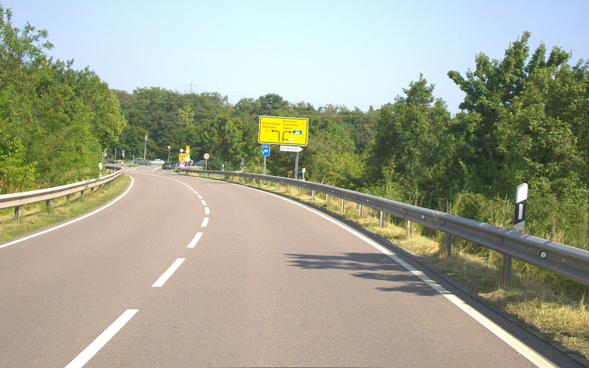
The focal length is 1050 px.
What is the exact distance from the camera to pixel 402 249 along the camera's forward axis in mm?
18147

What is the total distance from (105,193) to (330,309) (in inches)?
1183

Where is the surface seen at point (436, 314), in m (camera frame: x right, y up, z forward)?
(1.45, -1.35, 10.62)

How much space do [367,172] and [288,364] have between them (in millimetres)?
47641

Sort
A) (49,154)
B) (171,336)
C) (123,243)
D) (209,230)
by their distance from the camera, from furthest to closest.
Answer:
(49,154) > (209,230) > (123,243) > (171,336)

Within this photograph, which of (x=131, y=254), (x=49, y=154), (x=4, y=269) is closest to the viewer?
(x=4, y=269)

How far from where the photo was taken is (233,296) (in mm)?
11894

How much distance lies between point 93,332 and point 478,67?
24419 millimetres

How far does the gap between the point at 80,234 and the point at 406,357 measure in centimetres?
1407

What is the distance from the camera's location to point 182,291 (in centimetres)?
1237

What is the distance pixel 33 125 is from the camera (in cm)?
3644

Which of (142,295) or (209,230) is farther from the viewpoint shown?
(209,230)

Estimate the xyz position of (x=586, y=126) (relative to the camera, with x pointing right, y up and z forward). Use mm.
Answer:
(6754, 1226, 24156)

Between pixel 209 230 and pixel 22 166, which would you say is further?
pixel 22 166

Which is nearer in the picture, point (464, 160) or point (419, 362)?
point (419, 362)

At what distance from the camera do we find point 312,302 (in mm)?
11516

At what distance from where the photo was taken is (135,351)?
8.51 meters

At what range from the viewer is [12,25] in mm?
42874

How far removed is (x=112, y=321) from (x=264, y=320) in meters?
1.46

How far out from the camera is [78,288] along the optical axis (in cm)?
1255

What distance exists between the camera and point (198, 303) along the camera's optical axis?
37.1ft

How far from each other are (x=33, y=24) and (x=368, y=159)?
86.7ft

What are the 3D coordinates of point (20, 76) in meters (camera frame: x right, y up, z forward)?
(-9.44, 3.56, 36.44)
